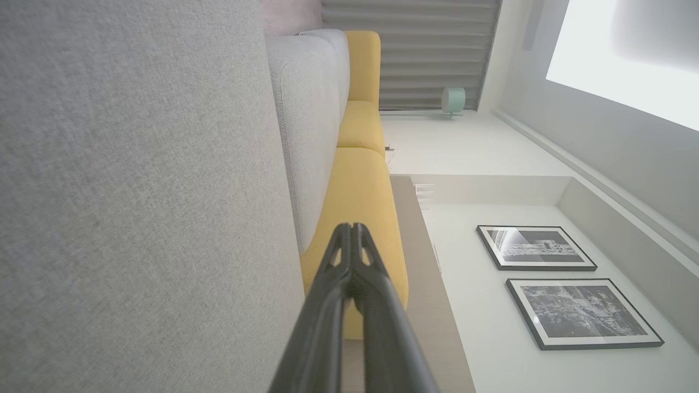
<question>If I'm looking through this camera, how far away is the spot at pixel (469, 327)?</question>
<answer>About 1298 mm.</answer>
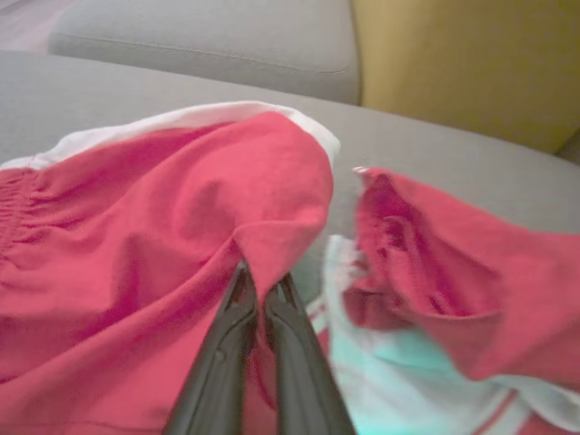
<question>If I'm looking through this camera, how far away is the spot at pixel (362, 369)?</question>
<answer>About 136 mm.</answer>
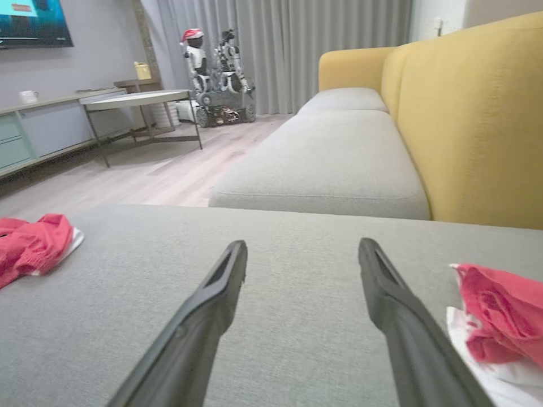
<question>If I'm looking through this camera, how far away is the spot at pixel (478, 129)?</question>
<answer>About 468 mm.</answer>
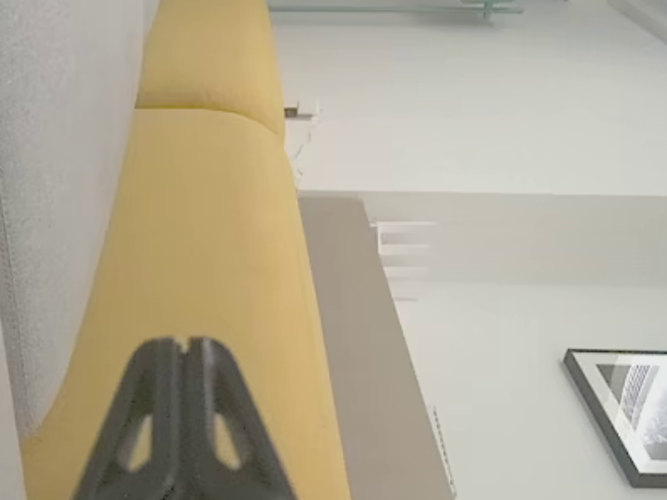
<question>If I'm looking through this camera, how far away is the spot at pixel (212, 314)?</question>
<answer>About 1079 mm.</answer>
